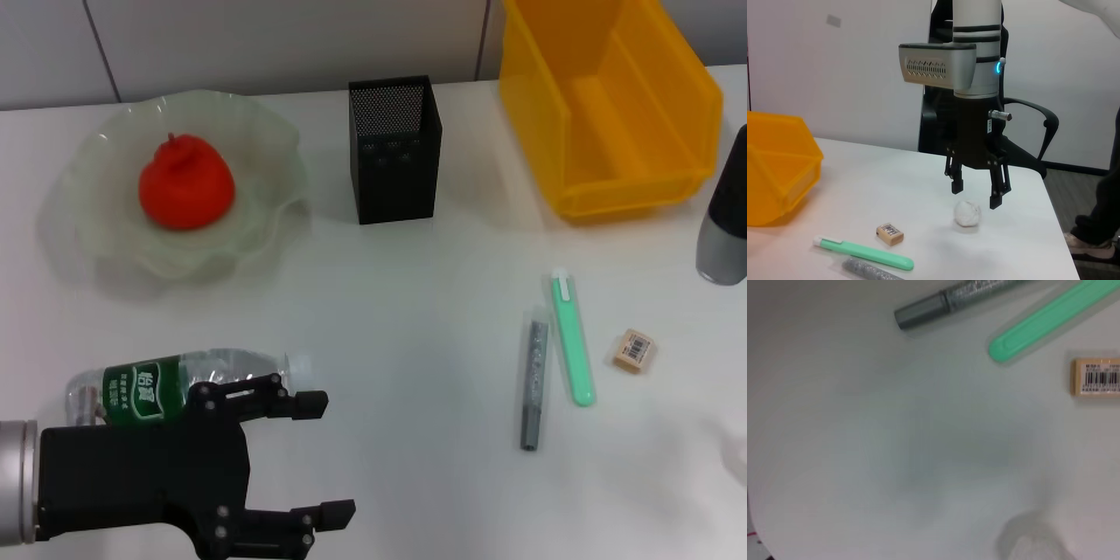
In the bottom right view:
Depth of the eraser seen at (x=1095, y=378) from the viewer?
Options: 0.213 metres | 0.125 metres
0.213 metres
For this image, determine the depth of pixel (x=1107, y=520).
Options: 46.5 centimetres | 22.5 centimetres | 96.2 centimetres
22.5 centimetres
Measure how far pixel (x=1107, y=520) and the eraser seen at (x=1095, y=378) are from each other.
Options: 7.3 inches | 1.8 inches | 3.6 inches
3.6 inches
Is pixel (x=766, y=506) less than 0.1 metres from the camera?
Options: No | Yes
No
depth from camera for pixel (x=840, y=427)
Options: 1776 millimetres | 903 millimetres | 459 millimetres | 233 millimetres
233 millimetres
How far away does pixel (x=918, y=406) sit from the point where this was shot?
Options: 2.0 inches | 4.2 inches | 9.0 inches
9.0 inches
